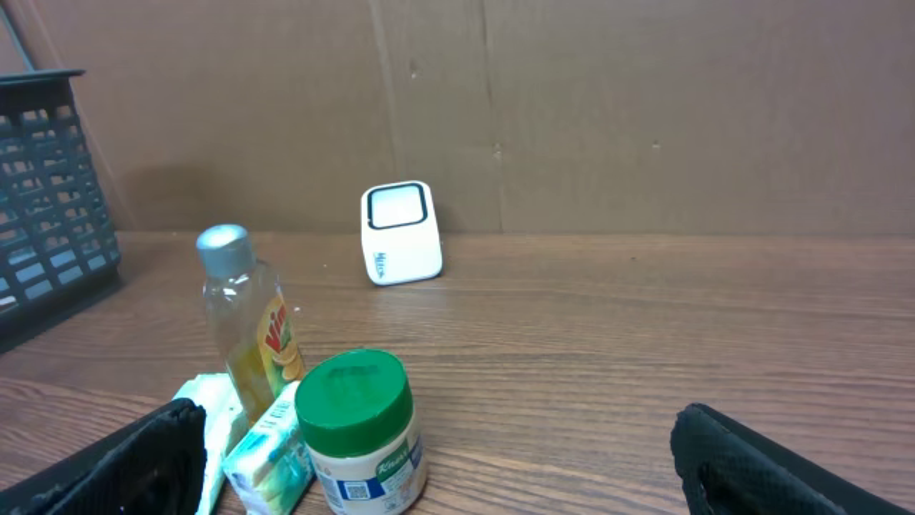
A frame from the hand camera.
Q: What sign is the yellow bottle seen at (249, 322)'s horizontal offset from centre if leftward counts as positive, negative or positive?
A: positive
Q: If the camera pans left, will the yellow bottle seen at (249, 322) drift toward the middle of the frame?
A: yes
